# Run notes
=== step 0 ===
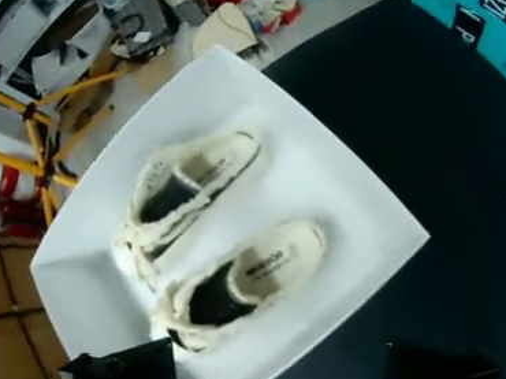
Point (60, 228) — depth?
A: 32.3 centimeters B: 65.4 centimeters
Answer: A
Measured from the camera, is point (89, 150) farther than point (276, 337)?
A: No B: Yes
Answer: B
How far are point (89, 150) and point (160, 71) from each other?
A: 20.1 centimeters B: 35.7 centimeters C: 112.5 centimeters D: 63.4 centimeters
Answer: D
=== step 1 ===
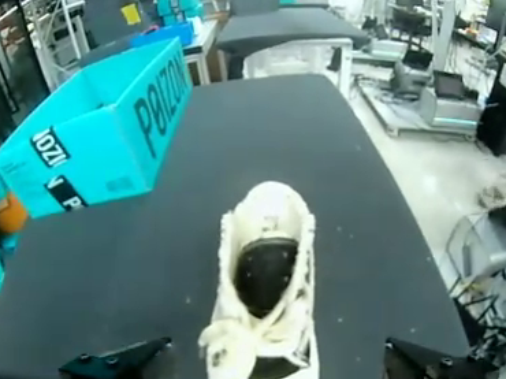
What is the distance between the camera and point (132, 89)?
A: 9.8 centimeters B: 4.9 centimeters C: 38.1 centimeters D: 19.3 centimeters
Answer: C
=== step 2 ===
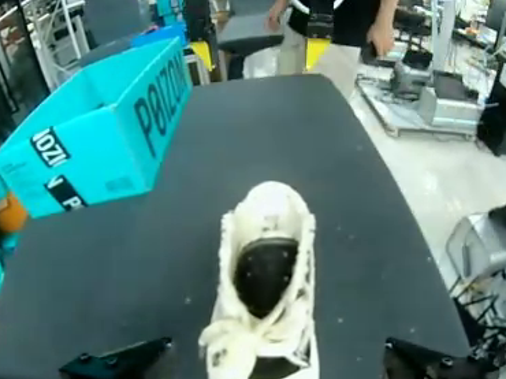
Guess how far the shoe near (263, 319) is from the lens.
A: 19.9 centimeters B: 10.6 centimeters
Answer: A
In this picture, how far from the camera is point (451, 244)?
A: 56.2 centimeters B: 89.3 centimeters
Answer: B
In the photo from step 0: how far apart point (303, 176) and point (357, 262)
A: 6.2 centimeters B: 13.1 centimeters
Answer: B
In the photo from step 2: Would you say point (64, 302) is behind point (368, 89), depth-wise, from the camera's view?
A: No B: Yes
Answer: A
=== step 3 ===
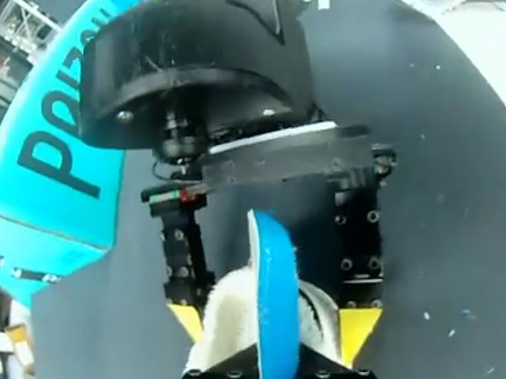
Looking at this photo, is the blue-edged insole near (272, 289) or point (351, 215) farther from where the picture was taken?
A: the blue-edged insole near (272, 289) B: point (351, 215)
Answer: B
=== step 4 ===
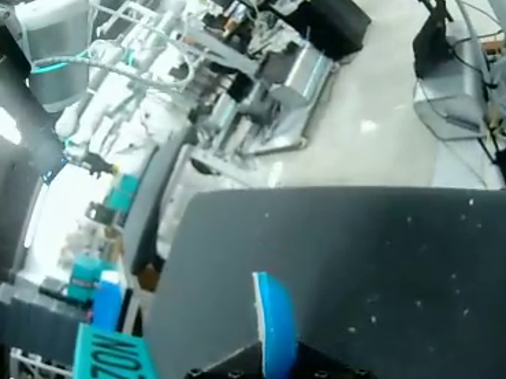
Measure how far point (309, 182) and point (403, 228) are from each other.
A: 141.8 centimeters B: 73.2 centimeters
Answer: A
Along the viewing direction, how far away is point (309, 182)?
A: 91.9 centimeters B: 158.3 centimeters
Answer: B
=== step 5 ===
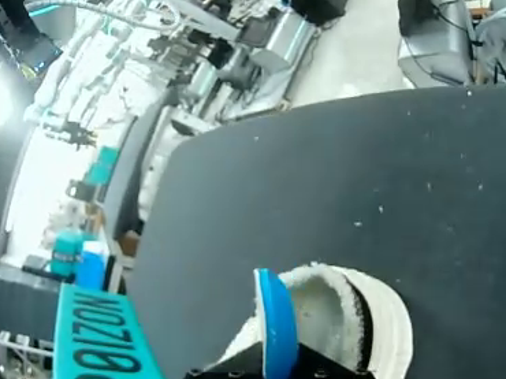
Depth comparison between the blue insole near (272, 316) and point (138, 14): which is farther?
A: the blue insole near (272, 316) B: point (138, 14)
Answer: B
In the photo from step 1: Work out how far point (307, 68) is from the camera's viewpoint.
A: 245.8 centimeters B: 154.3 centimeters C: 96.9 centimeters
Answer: A
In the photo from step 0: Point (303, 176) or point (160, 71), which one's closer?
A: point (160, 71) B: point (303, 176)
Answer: B
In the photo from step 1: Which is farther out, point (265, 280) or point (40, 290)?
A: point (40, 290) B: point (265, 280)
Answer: A
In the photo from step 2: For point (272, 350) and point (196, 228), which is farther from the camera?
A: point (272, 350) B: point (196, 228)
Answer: B
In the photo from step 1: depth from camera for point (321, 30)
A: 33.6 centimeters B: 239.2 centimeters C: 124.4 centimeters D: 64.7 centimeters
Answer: C
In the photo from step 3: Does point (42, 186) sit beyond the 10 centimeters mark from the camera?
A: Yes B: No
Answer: A
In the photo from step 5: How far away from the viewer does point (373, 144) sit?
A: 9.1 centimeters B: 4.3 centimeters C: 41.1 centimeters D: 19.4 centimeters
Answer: D
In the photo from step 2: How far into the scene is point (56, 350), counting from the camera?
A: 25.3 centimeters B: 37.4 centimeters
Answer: A
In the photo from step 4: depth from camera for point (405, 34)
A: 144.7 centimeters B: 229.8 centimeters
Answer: A
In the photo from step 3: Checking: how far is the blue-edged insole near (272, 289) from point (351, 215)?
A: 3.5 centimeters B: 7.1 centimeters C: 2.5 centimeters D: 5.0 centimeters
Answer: D
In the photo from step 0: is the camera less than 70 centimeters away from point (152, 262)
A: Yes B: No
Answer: A
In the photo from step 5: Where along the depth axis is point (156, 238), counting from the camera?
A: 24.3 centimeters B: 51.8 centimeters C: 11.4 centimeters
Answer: B
